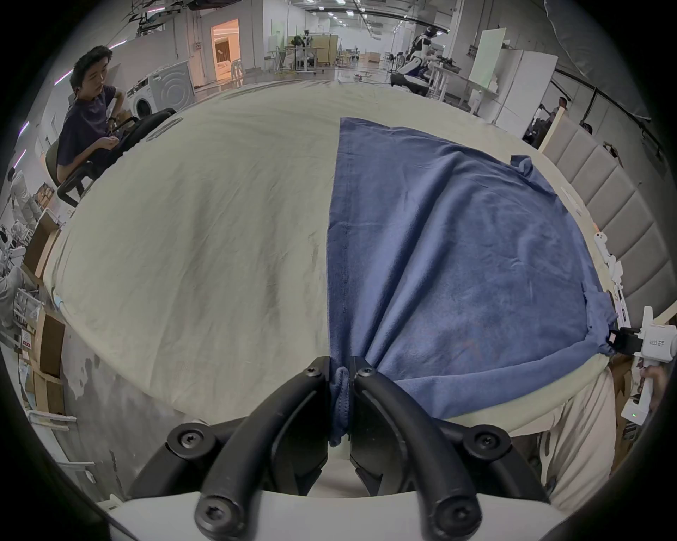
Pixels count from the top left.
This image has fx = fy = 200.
> What's the depth to point (422, 356), in mm? Format: JSON
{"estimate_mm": 135}
> For point (343, 231) and point (213, 399), whose distance to the camera is larger? Format: JSON
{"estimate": "point (343, 231)"}
> Check which of point (223, 143) and point (383, 106) is farther from the camera. Format: JSON
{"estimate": "point (383, 106)"}
